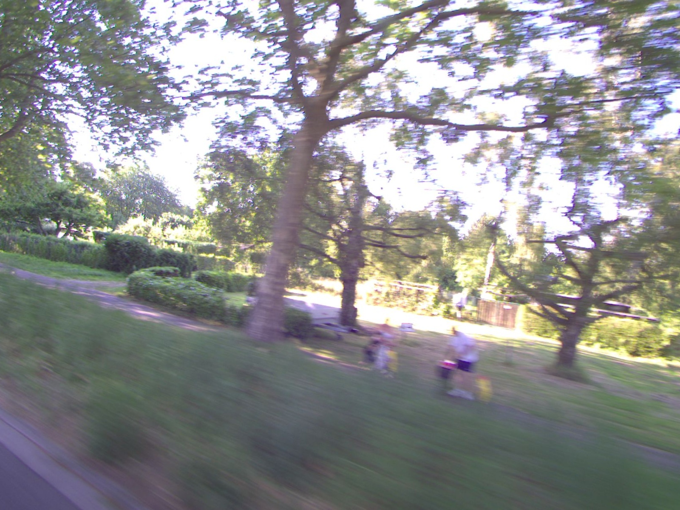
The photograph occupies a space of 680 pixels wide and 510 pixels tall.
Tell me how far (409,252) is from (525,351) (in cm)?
615

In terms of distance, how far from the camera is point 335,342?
1411 cm

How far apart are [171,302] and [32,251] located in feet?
77.8

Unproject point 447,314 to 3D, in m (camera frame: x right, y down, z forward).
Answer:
(6.69, 3.54, 26.00)

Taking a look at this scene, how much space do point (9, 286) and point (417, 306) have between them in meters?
23.2

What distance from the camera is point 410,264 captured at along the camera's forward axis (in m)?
18.9

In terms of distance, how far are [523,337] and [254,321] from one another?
18039mm

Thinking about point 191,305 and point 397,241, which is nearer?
point 191,305

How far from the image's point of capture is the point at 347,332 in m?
14.4

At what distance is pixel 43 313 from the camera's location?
634 centimetres

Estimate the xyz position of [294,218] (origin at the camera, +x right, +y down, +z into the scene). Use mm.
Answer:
(-791, -599, 7270)

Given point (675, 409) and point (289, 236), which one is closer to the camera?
point (289, 236)

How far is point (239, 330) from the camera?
1390cm

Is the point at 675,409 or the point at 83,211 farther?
the point at 83,211

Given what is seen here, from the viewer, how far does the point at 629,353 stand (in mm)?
20305

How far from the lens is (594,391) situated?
1175cm

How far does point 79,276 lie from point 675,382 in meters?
29.0

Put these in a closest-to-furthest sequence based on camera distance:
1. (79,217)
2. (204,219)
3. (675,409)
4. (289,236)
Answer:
(289,236) → (675,409) → (204,219) → (79,217)

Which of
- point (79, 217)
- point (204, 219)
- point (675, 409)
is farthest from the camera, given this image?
point (79, 217)

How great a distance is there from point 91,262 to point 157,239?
48.7 ft

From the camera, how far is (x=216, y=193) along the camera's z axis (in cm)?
1683

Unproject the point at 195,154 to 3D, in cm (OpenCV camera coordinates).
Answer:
(-492, -327, 1434)

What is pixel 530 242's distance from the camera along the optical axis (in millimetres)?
13895
